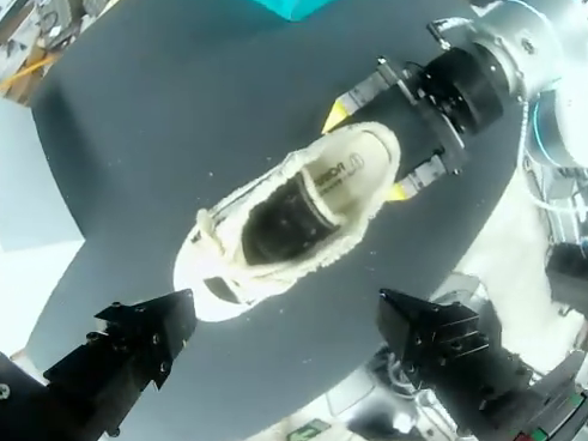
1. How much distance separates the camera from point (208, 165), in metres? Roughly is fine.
Looks like 0.26 m.
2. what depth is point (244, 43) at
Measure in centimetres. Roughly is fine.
Approximately 25 cm.
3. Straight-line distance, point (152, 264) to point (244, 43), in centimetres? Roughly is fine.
Around 29 cm, point to point.
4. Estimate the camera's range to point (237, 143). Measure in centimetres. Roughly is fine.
The camera is 26 cm from point (237, 143).
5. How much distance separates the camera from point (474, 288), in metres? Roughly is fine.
I'd estimate 0.78 m.
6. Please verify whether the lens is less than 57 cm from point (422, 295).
Yes
